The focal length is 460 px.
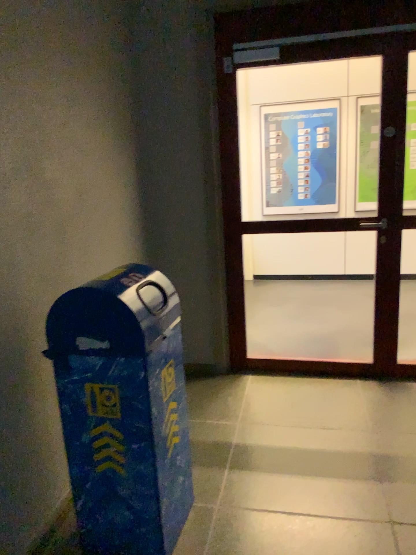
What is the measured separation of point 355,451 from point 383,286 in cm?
106

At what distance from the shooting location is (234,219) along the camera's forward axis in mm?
3115

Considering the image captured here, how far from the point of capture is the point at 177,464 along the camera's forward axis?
1.90 meters

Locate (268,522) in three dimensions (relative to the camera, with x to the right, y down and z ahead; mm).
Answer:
(257, 1046, 1915)

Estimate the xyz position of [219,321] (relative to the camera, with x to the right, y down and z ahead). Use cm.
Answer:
(8, 35, 321)

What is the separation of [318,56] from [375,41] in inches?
12.8

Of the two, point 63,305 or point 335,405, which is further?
point 335,405

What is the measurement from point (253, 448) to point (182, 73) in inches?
89.9

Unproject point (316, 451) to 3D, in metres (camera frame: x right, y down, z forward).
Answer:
(0.56, 0.93, 2.38)

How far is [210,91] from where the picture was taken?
2926 mm

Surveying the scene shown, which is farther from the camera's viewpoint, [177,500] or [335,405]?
[335,405]

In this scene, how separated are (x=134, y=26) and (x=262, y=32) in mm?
800

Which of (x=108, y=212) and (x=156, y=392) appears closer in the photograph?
(x=156, y=392)

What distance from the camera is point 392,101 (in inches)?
108

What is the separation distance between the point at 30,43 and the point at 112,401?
1.43 metres

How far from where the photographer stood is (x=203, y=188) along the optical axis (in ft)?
10.00

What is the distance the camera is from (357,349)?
12.1 feet

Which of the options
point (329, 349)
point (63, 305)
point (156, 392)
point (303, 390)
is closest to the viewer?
point (63, 305)

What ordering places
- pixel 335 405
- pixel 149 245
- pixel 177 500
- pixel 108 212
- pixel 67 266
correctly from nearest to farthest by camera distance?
pixel 177 500, pixel 67 266, pixel 108 212, pixel 335 405, pixel 149 245

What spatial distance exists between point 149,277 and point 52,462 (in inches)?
36.2

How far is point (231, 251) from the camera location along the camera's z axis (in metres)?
3.13

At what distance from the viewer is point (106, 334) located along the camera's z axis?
5.07 feet

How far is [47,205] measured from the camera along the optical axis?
1.97 m
